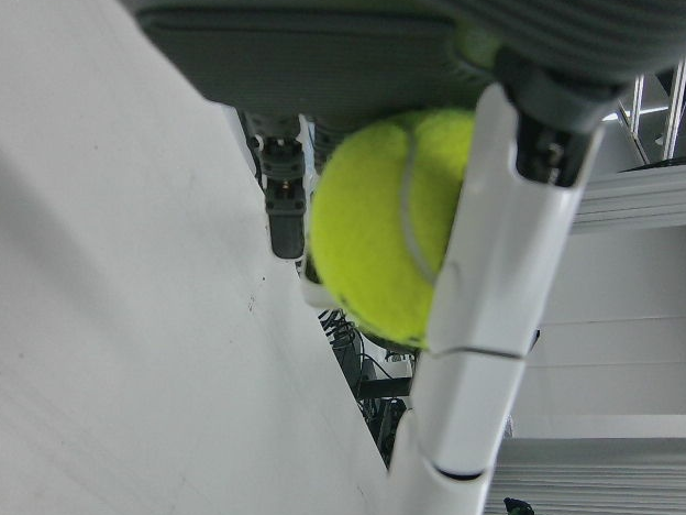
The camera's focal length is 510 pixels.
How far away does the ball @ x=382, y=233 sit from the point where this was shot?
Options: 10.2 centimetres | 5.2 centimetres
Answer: 10.2 centimetres
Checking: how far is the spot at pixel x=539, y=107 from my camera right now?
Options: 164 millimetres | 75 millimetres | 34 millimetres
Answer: 75 millimetres
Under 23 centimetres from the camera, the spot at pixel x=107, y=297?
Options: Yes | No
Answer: No
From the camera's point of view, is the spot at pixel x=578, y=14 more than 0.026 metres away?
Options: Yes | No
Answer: Yes
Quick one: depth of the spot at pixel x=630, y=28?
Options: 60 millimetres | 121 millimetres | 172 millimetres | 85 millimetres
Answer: 60 millimetres
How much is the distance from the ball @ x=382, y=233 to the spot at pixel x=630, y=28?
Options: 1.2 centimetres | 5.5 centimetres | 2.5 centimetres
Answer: 5.5 centimetres
